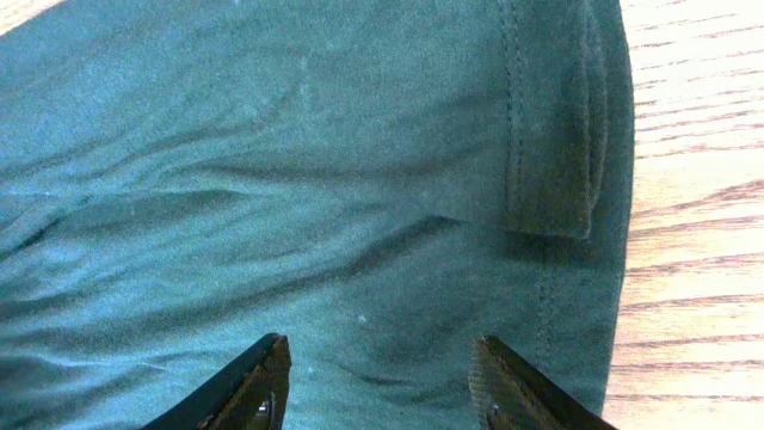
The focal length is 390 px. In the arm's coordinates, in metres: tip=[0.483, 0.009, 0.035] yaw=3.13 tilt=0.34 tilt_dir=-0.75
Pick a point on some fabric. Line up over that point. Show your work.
Fabric: pixel (327, 172)
Spot straight below the gripper: (408, 293)
Error right in the image ≈ -0.028 m
Error up in the image ≈ 0.040 m
Image right, in the arm's axes = (cos(yaw), sin(yaw)) = (cos(3.13), sin(3.13)) = (-1.000, 0.012)
Image up, in the arm's axes = (-sin(yaw), cos(yaw)) = (-0.012, -1.000)
Move = error right × image right + error up × image up = -0.028 × (-1.000, 0.012) + 0.040 × (-0.012, -1.000) = (0.028, -0.040) m
Goal = tip + move = (0.483, 0.009) + (0.028, -0.040) = (0.511, -0.031) m
Distance to move = √(0.028² + (-0.040)²) = 0.049 m
Already lined up (within 0.02 m)? 0.049 ≥ 0.02, so no
